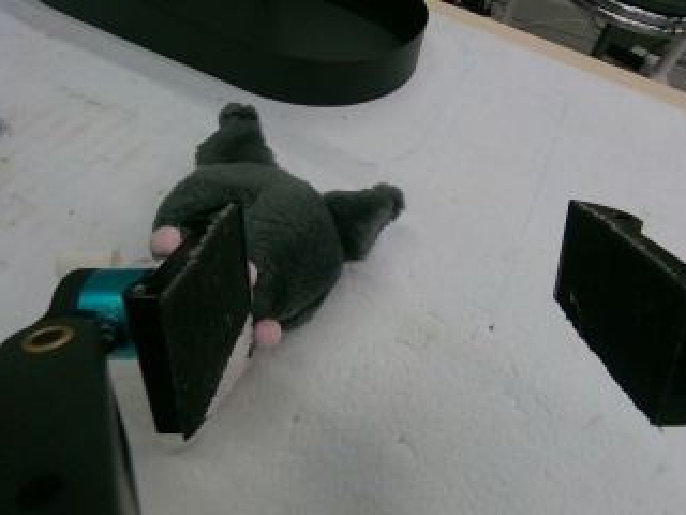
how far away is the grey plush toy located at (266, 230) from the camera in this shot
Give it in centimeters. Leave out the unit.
15.1
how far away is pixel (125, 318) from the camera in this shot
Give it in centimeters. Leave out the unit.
8.0
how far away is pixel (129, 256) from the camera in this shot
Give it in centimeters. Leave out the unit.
19.9
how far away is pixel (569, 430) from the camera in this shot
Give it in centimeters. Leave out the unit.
17.1
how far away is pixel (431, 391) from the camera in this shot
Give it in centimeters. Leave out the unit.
17.6
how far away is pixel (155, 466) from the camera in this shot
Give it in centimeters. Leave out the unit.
15.1
